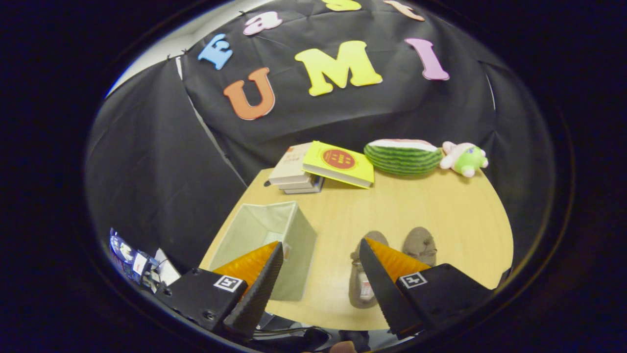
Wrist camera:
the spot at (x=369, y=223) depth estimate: 17.4 inches
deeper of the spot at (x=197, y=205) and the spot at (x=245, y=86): the spot at (x=197, y=205)
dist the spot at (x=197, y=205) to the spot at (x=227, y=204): 10.6 inches
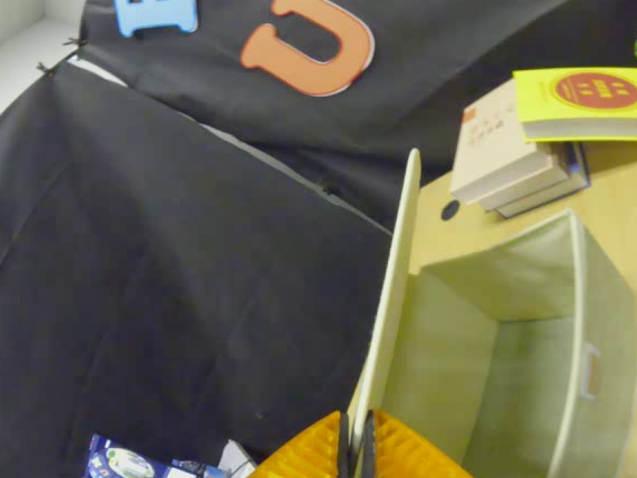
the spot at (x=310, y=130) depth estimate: 40.4 inches
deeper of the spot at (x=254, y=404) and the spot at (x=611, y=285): the spot at (x=254, y=404)
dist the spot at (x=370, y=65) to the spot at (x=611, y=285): 29.2 inches
